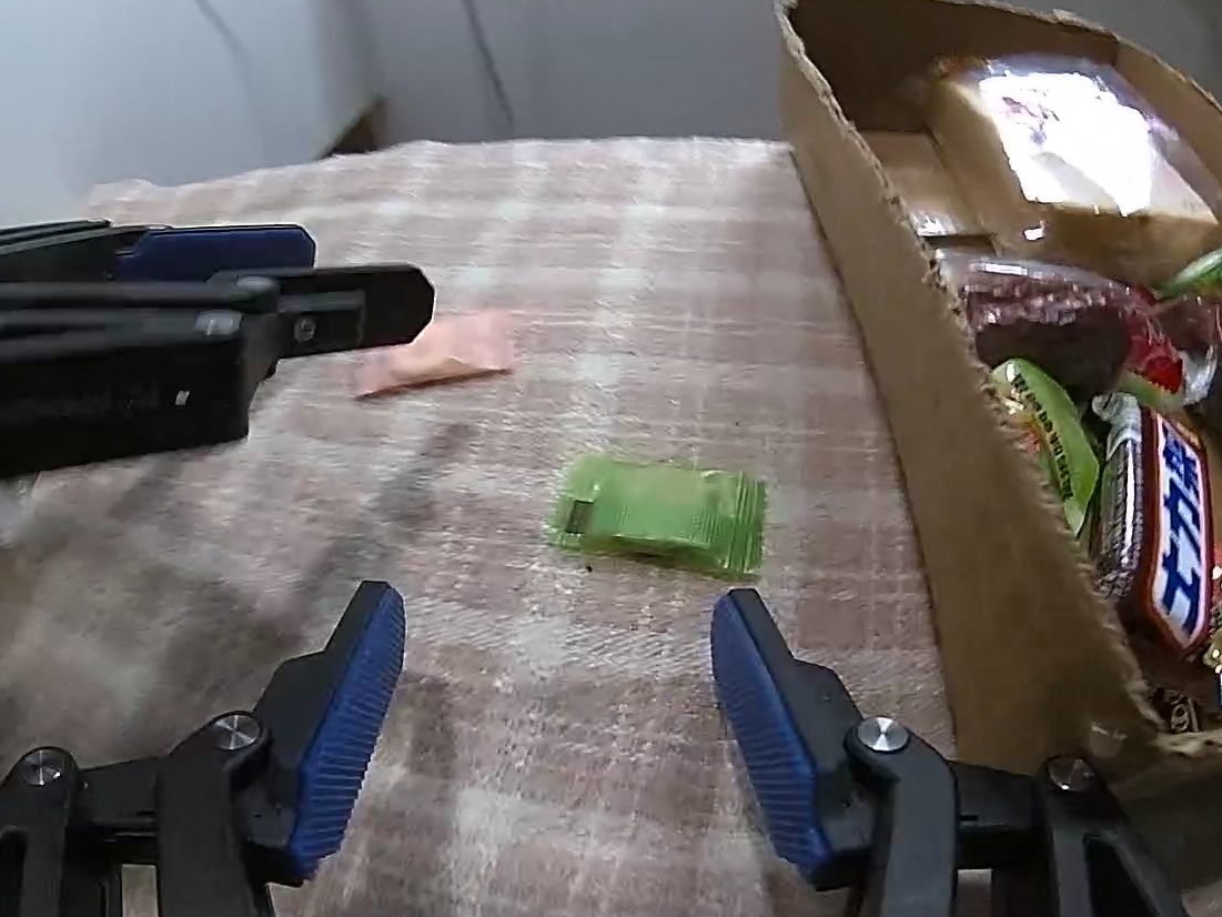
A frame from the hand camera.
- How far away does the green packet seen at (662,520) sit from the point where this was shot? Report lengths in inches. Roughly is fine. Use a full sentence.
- Measured from the camera, the green packet seen at (662,520) is 6 inches away.
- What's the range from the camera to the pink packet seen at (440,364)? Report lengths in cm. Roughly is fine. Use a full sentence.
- The distance from the camera to the pink packet seen at (440,364) is 19 centimeters.
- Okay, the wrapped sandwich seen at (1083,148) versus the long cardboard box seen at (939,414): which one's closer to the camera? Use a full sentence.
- When the wrapped sandwich seen at (1083,148) and the long cardboard box seen at (939,414) are compared by distance to the camera, the closer is the long cardboard box.
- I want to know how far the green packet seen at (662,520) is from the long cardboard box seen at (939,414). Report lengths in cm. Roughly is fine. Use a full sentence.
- The real-world distance between the green packet seen at (662,520) and the long cardboard box seen at (939,414) is approximately 6 centimeters.
